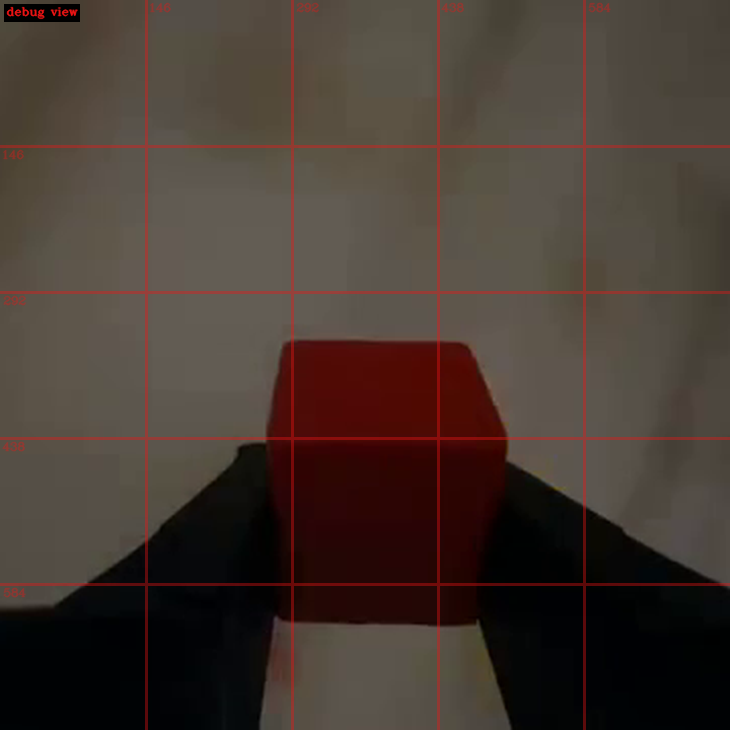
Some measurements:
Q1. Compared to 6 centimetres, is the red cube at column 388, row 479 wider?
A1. No

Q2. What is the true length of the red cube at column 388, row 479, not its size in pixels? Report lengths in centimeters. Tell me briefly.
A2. around 4.3 centimetres

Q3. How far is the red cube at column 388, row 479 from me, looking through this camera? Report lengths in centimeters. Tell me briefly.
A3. Its depth is about 8.3 centimetres.

